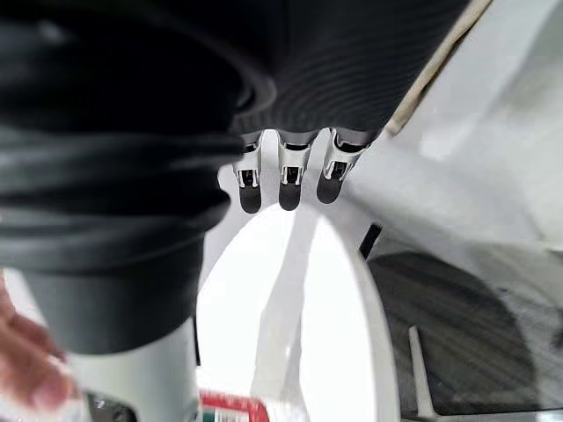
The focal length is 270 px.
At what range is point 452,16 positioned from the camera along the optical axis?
5.3 centimetres

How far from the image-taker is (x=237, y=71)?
4.9cm

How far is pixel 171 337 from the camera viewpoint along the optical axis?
5.8 cm

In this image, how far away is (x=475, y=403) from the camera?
1.757ft

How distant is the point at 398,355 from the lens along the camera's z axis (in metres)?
0.71

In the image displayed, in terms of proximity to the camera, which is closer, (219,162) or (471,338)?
(219,162)

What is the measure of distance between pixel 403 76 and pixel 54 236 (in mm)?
77

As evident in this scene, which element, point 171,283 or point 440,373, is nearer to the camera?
point 171,283

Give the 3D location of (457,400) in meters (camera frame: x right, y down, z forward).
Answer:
(0.396, 0.384, 0.565)

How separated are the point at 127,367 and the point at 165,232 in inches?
1.17

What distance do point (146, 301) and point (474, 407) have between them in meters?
0.74

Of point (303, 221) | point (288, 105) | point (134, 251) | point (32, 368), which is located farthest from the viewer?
point (303, 221)

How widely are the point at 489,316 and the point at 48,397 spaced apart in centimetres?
74.7

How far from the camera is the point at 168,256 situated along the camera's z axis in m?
0.05

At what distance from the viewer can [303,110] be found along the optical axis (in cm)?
7.3

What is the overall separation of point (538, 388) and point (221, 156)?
71.6 centimetres

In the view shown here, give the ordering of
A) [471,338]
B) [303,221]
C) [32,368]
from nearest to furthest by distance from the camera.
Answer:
1. [32,368]
2. [303,221]
3. [471,338]

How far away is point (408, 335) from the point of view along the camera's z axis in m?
0.71

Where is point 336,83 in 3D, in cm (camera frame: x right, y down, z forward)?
(1.5, -3.2, 6.2)

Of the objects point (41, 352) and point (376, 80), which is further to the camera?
point (41, 352)

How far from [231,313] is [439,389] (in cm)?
53.7

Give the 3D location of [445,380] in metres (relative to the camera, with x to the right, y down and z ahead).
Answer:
(0.391, 0.360, 0.600)

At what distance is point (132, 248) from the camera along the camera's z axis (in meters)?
0.04
